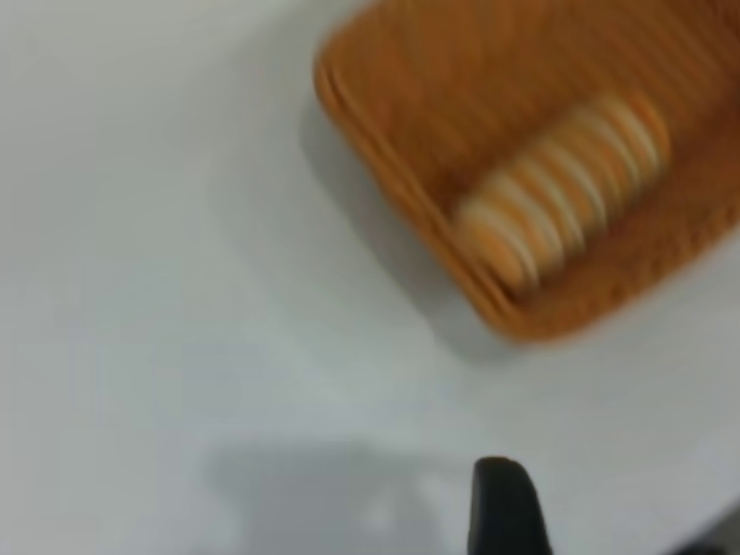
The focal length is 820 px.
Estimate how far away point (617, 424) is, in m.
0.482
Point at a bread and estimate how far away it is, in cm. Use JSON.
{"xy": [555, 188], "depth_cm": 44.0}
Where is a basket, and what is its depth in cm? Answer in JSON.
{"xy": [435, 94], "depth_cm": 49.5}
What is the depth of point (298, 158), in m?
0.497
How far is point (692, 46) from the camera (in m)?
0.513
